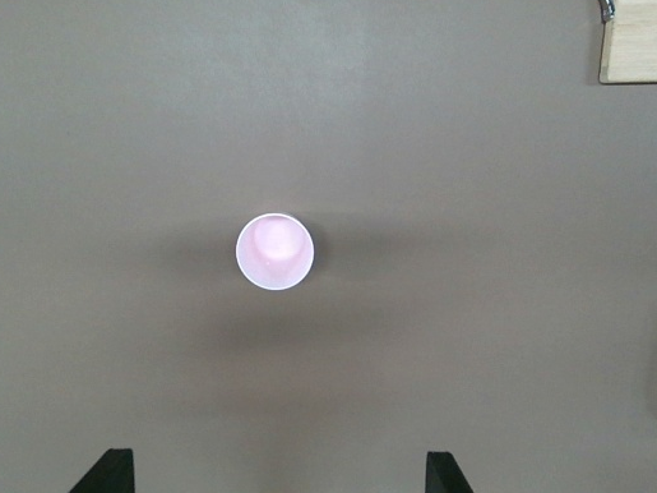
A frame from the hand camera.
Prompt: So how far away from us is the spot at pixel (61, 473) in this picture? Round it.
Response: Its depth is about 61 centimetres.

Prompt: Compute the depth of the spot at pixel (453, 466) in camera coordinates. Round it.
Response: About 14 centimetres.

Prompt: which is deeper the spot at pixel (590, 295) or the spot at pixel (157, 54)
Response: The spot at pixel (590, 295) is deeper.

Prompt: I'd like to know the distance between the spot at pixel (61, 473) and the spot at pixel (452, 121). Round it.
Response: Somewhere around 65 centimetres.

